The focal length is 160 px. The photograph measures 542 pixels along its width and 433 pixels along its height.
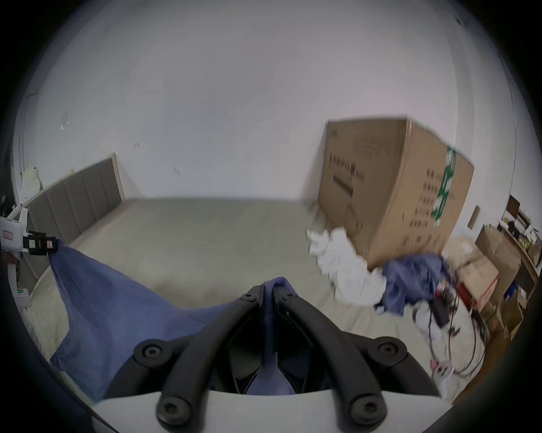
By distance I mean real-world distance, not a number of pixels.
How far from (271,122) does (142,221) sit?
2.900 feet

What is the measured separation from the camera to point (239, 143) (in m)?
0.846

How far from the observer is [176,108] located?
713 mm

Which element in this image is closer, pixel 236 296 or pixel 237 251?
pixel 236 296

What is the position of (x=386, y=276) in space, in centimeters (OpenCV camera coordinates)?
(34.3, 17.6, 37.6)

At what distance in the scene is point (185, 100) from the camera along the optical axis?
69.4 centimetres

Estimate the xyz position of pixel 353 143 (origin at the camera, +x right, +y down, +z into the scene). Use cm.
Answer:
(31.9, -28.7, 53.1)

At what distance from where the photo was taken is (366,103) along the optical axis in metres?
0.693

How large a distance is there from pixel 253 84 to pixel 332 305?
104.4cm

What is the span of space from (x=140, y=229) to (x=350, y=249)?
3.026ft

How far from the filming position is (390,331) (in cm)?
27.8

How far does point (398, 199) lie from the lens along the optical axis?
1.150ft

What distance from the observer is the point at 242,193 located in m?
0.998

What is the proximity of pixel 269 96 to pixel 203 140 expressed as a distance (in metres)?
0.456

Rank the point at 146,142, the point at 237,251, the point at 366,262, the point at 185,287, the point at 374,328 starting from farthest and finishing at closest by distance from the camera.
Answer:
the point at 146,142 > the point at 237,251 > the point at 366,262 > the point at 185,287 > the point at 374,328

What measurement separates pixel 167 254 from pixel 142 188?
83.8cm

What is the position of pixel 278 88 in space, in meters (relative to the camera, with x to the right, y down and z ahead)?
(0.040, -0.698, 0.688)

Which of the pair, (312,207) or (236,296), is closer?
(236,296)

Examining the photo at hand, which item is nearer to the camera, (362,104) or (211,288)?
(211,288)

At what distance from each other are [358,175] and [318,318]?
1.852 feet

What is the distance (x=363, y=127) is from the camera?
442 millimetres

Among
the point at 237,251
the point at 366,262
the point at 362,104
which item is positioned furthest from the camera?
the point at 362,104

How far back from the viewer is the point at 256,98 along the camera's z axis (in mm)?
718
